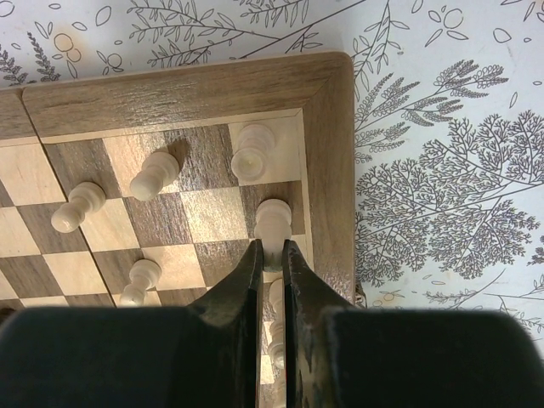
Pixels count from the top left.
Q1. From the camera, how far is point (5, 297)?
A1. 201 millimeters

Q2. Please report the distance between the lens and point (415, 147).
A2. 175 millimeters

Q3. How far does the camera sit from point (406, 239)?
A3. 203 millimeters

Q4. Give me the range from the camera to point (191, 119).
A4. 146 millimeters

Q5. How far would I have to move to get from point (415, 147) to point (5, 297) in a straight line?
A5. 255 millimeters

